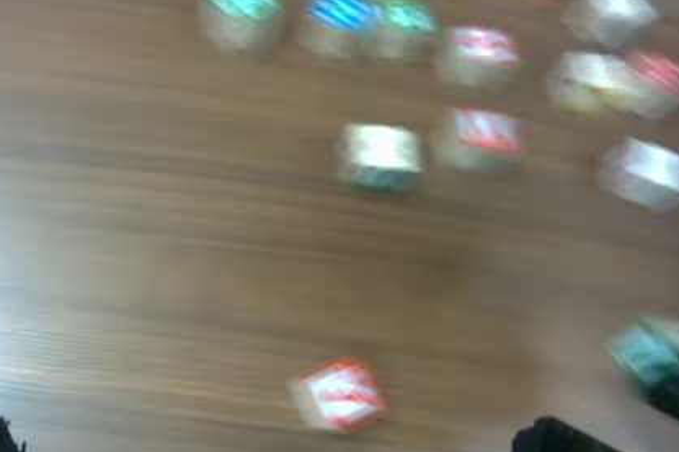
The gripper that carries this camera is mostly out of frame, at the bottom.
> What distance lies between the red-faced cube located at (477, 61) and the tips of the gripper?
0.379 m
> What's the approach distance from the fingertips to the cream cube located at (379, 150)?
0.269 m
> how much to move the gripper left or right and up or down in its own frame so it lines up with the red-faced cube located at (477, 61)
right by 0.150 m, up by 0.032 m
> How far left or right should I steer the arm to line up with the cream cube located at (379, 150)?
right by 0.067 m
